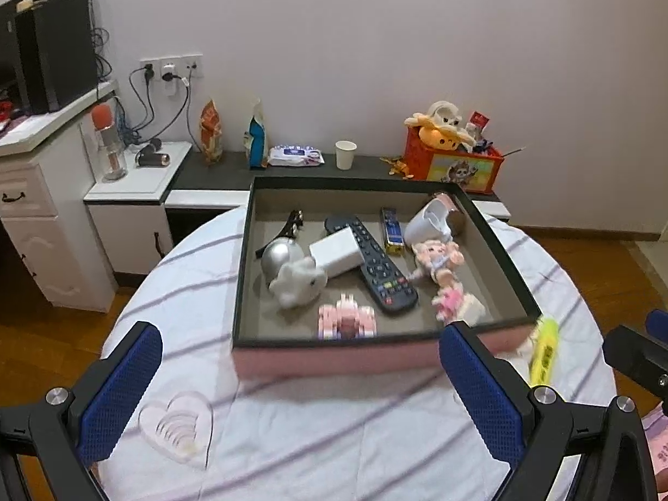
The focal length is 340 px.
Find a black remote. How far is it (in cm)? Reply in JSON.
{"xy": [388, 285], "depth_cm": 32.9}
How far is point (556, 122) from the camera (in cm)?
114.3
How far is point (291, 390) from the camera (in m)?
0.254
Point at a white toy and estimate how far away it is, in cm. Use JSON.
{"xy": [301, 280], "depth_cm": 29.8}
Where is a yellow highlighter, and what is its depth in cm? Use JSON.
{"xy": [545, 334], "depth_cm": 27.1}
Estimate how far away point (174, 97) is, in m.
1.120
